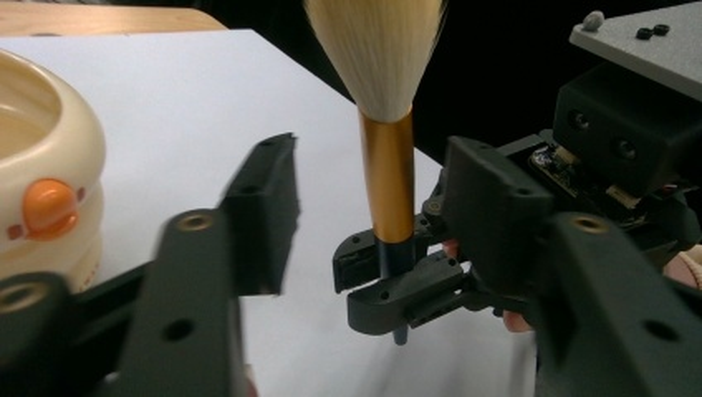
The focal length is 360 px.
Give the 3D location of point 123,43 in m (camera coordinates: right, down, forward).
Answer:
(-0.231, -0.158, 0.362)

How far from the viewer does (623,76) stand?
12.4cm

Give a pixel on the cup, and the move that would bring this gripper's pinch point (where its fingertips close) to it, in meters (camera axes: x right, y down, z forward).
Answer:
(42, 166), offset (-0.105, -0.006, 0.008)

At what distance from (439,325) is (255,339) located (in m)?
0.14

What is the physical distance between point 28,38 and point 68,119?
0.27 m

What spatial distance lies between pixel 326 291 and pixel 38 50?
31.4 cm

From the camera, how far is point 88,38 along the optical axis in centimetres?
34.3

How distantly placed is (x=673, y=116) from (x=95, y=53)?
417mm

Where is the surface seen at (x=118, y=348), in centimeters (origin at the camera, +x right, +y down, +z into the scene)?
(-4.2, 2.7, 6.5)

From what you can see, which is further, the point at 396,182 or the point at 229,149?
the point at 229,149

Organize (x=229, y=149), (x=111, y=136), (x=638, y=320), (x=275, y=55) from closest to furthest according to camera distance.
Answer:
(x=638, y=320), (x=111, y=136), (x=229, y=149), (x=275, y=55)

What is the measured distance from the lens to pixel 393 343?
9.65 inches

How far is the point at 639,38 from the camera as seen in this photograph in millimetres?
117

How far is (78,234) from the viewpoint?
0.482 feet

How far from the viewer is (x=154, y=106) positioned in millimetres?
312

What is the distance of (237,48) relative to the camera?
18.36 inches

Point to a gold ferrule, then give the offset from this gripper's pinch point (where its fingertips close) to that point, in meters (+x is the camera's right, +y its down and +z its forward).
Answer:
[388, 166], offset (0.005, -0.004, -0.017)

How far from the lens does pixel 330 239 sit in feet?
0.95

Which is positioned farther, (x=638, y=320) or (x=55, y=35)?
(x=55, y=35)
